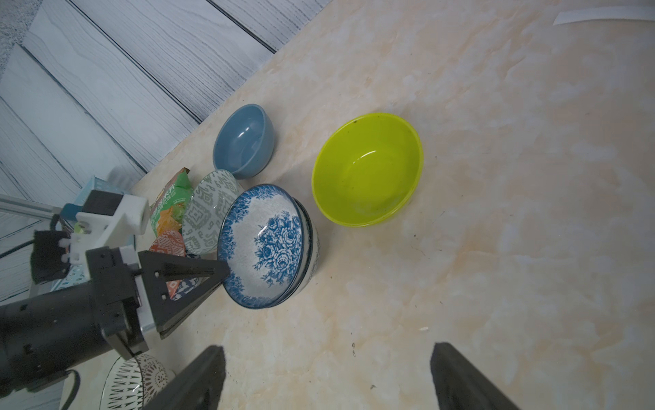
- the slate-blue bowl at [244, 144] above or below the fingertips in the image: above
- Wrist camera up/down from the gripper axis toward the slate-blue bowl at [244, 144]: up
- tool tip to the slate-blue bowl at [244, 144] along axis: 338 mm
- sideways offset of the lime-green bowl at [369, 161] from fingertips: right by 50 mm
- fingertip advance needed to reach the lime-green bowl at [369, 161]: 198 mm
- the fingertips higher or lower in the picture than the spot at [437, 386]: higher
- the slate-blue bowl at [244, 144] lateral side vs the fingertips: left
